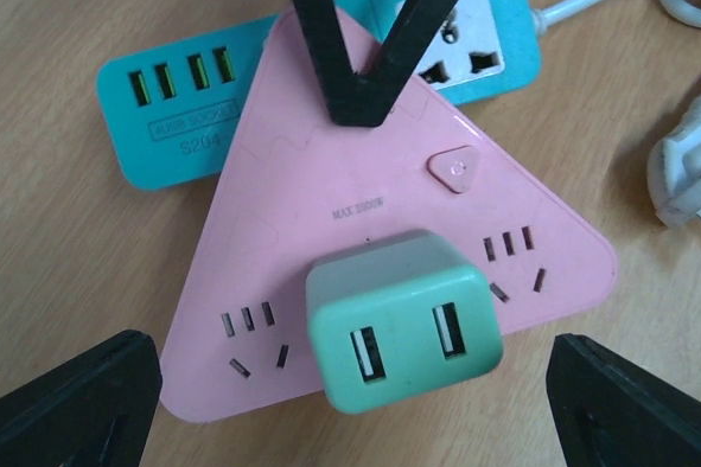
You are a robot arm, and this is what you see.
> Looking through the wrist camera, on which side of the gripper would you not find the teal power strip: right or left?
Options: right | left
right
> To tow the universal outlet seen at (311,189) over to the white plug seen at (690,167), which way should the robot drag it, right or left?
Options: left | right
right
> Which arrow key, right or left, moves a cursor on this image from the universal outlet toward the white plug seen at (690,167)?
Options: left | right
right
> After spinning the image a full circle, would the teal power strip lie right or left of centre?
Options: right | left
left
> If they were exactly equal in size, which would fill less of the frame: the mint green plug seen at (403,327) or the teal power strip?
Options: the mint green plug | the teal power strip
the teal power strip
